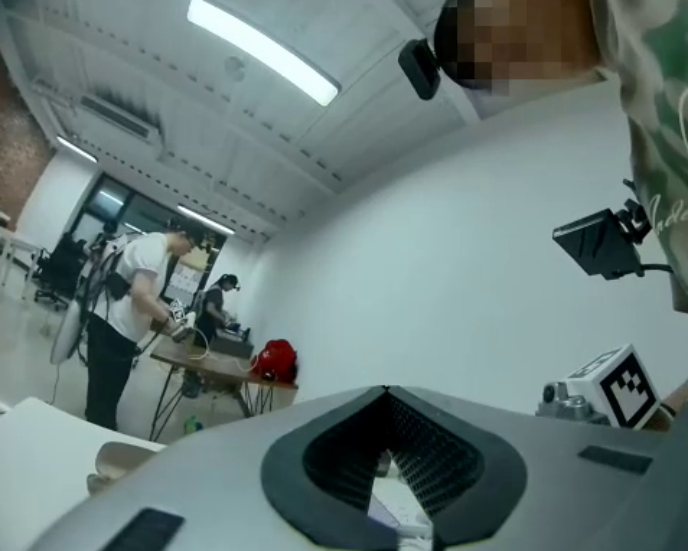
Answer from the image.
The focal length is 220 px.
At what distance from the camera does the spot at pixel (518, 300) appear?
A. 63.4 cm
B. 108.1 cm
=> A
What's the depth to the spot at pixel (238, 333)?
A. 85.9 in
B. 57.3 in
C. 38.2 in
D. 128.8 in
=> D
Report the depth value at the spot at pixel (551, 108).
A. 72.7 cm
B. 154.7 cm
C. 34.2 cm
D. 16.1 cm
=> A
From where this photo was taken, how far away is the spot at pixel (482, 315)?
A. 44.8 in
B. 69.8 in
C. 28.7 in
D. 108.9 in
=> C
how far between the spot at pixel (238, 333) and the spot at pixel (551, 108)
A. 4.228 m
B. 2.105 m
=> A
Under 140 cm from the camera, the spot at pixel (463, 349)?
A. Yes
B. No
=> A
